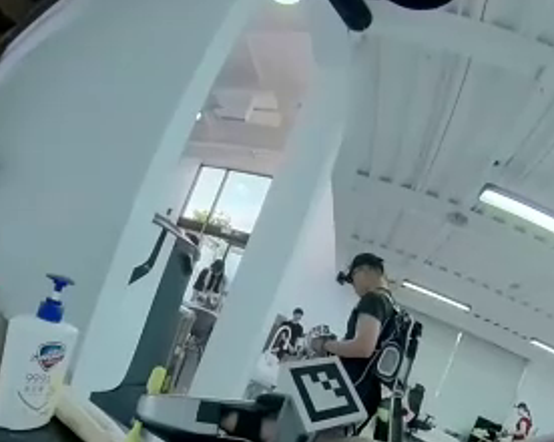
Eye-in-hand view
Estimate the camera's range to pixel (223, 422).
The camera is 20 centimeters from pixel (223, 422).
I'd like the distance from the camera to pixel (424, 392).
Close to 507 centimeters.
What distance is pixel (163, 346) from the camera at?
137 centimeters from the camera.
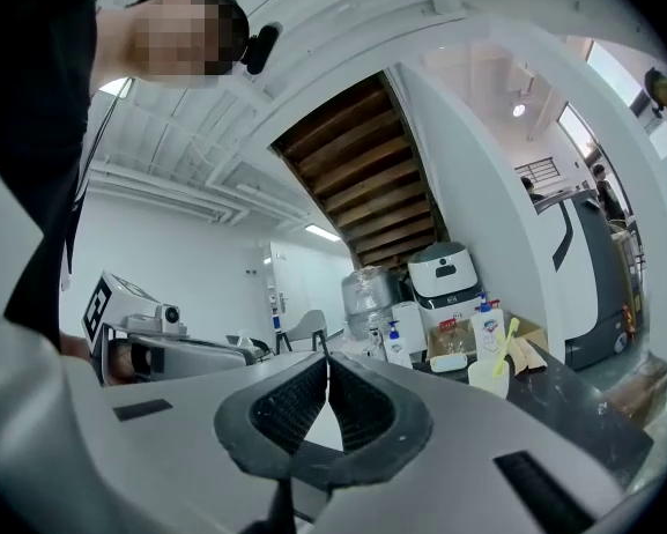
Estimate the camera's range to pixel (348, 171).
The camera is 174 centimeters from pixel (348, 171).
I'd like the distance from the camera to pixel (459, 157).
Close to 92 centimeters.
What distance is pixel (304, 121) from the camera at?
144 centimeters from the camera.
